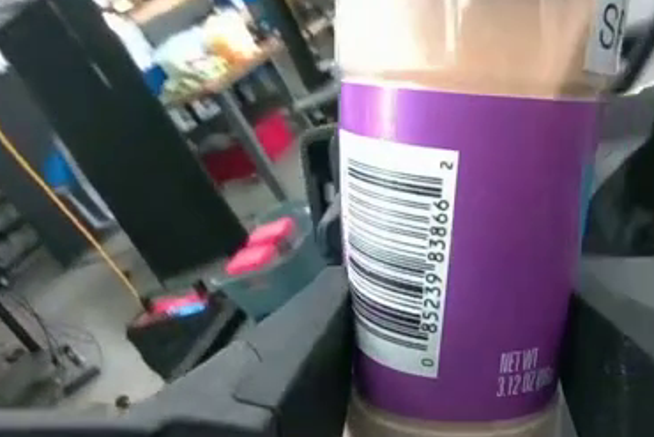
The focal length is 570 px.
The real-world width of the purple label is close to 1.4in.
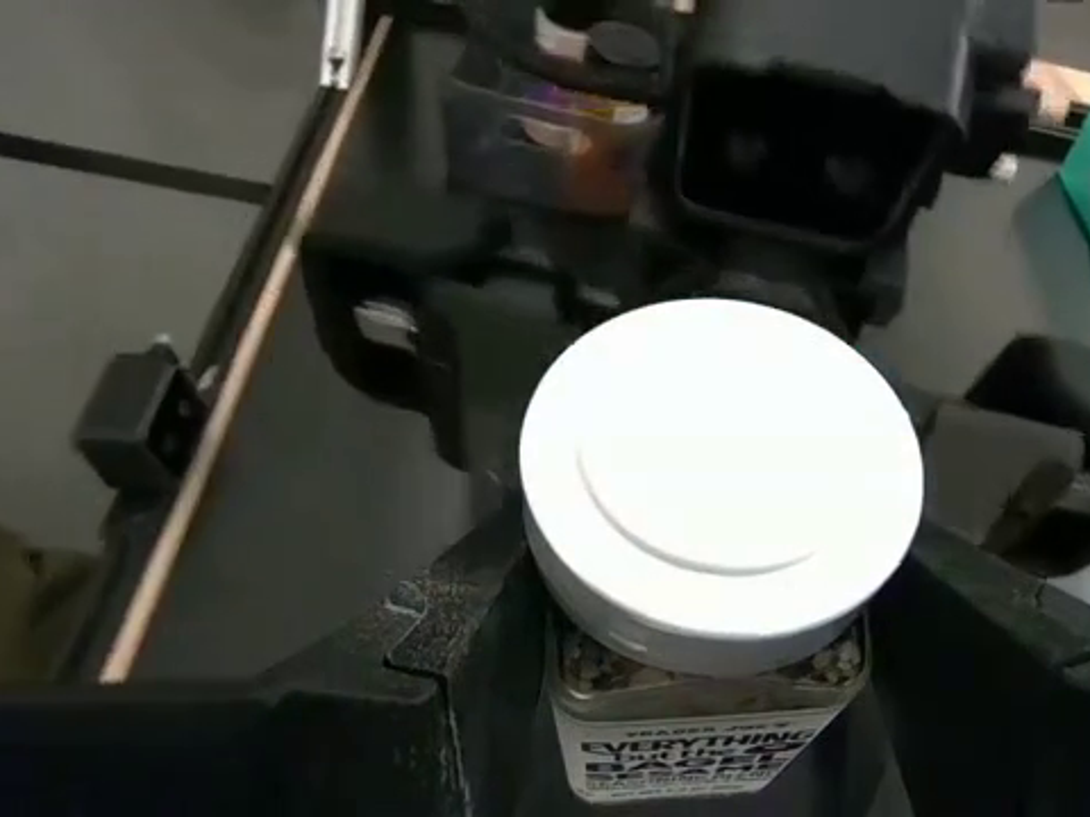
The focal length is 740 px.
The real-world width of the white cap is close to 1.7in.
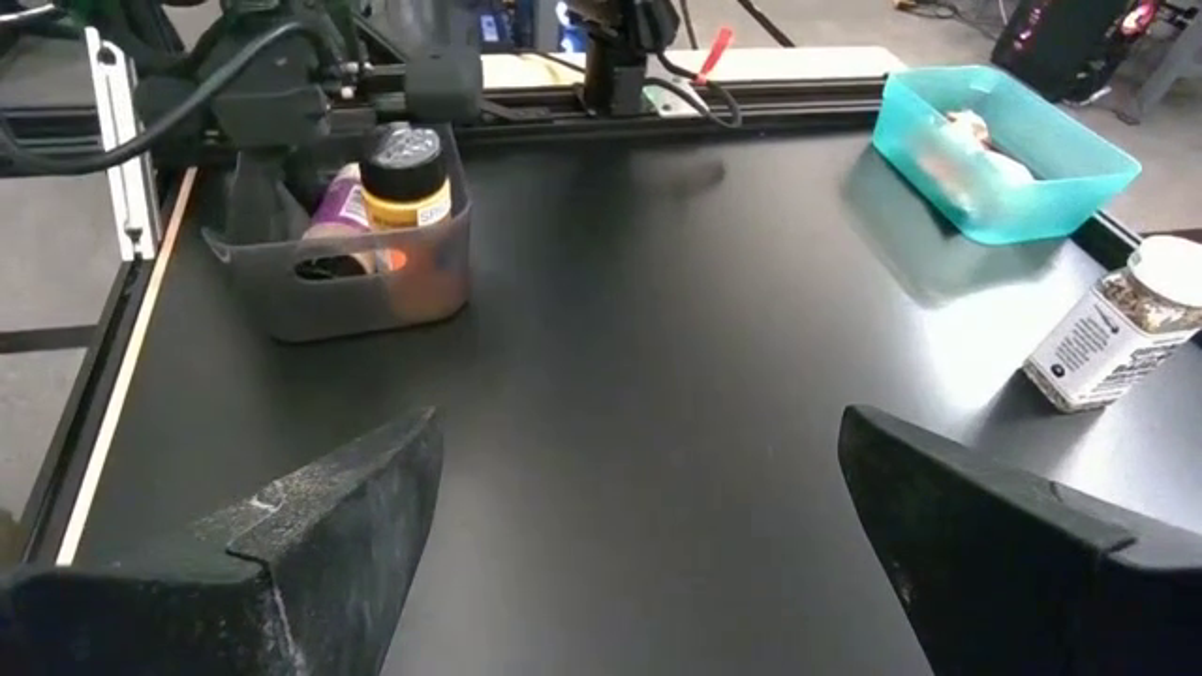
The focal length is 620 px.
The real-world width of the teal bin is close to 7.8in.
